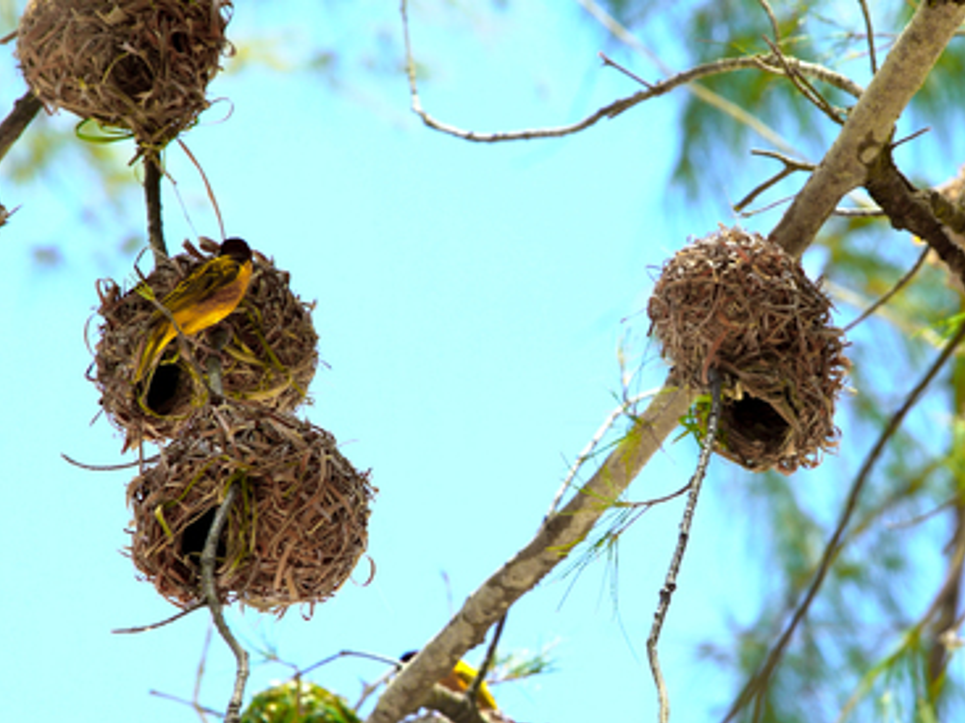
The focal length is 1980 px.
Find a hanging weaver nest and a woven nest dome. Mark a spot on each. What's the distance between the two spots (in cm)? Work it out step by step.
Hanging weaver nest: at (753, 348), depth ~ 140.6 cm
Woven nest dome: at (264, 516), depth ~ 144.6 cm
Difference in the image plane ~ 37.6 cm
Depth difference = 144.6 - 140.6 = 4.0 cm
Total distance = sqrt(difference in the image plane**2 + depth difference**2) = sqrt(37.6**2 + 4.0**2) = 37.8 cm
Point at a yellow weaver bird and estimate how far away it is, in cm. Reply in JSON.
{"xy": [201, 301], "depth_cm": 147.2}
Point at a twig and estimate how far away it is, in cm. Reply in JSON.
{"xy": [674, 569], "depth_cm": 128.4}
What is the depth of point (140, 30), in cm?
144.4
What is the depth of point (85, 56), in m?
1.437
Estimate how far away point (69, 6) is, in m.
1.438
